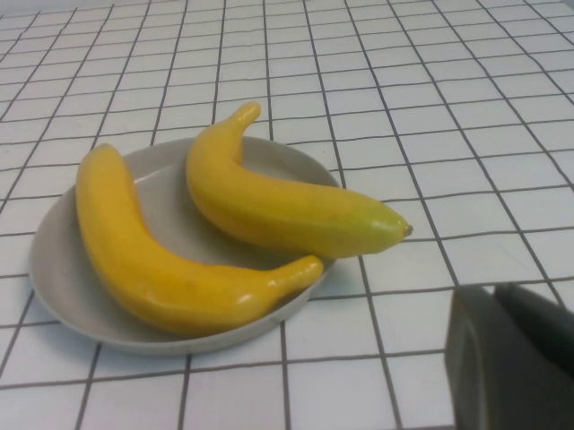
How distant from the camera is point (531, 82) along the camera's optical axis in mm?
480

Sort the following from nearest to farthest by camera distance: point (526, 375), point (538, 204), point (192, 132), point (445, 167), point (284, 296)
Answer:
point (526, 375) → point (284, 296) → point (538, 204) → point (445, 167) → point (192, 132)

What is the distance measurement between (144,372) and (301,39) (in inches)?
16.49

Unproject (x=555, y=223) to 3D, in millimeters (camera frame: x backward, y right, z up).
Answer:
(-344, 170, 2)

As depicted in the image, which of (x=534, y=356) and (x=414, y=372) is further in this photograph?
(x=414, y=372)

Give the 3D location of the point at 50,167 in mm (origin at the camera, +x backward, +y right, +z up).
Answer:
(-434, -185, 47)

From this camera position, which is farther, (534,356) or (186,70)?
(186,70)

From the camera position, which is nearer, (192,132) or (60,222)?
(60,222)

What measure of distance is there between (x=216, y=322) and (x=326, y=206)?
3.30 inches

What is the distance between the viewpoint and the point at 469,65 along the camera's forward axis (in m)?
0.511

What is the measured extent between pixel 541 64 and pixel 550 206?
210mm

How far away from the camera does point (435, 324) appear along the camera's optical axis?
292mm

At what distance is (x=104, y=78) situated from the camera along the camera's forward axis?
21.63 inches

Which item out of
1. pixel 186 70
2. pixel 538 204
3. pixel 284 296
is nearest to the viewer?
pixel 284 296

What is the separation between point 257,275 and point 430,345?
96mm

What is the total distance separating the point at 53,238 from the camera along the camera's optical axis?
0.350m

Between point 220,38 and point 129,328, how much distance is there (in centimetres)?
40.1

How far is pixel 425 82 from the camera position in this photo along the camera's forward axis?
19.41 inches

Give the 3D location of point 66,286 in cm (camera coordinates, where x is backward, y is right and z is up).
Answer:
(-33.0, -13.1, -3.6)

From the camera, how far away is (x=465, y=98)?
468 mm

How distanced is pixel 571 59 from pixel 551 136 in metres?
0.142

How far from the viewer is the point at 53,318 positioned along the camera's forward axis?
31.5 cm

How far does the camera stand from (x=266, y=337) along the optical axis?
293mm
